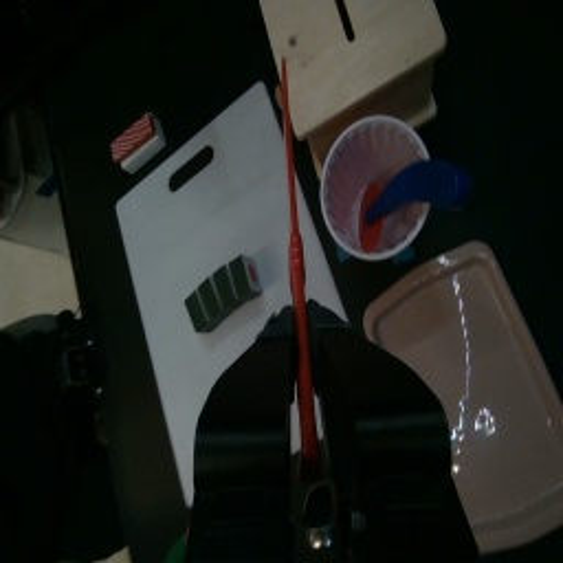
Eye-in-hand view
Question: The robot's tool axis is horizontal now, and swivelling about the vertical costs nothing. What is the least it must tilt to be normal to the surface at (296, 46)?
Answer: 88 degrees

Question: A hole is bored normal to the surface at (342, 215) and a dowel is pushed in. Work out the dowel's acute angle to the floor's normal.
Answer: 74 degrees

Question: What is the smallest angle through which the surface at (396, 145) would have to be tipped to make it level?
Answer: 81 degrees

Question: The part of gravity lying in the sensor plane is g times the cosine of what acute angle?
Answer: 70 degrees

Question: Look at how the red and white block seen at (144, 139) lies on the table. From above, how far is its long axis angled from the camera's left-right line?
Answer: 24 degrees

